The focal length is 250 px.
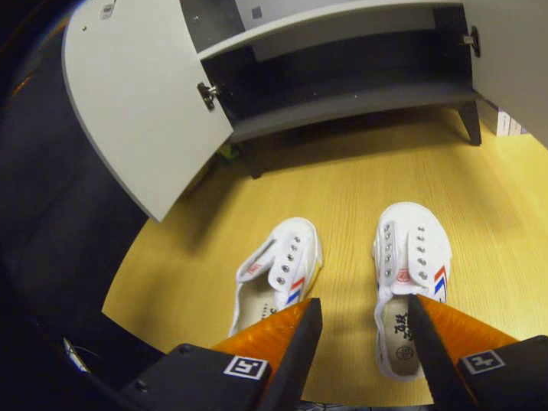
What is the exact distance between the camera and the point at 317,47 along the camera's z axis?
498 millimetres

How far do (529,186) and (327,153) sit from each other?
395 millimetres

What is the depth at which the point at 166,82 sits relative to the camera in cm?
31.0

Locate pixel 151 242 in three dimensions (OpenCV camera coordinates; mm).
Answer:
(-307, 99, 539)

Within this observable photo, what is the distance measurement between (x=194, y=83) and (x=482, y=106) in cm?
57.1

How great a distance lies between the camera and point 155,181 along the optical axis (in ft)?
0.976

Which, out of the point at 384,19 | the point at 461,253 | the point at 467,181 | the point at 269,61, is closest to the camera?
the point at 461,253

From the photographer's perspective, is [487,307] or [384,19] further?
[384,19]

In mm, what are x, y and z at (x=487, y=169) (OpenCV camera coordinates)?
(337, -65, 281)

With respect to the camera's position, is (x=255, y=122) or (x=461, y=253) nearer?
(x=461, y=253)

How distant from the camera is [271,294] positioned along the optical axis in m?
0.266

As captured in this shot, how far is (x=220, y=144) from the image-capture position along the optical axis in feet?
1.372

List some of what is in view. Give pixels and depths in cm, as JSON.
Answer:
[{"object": "yellow wooden floor", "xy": [539, 233], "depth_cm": 17.0}, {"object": "shoe cabinet", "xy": [340, 25], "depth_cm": 43.5}]

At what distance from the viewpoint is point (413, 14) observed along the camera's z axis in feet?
1.122

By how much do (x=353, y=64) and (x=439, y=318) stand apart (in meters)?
0.637

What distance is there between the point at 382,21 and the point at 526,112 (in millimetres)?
469

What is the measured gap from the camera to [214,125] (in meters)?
0.404

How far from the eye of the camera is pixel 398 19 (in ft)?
1.215
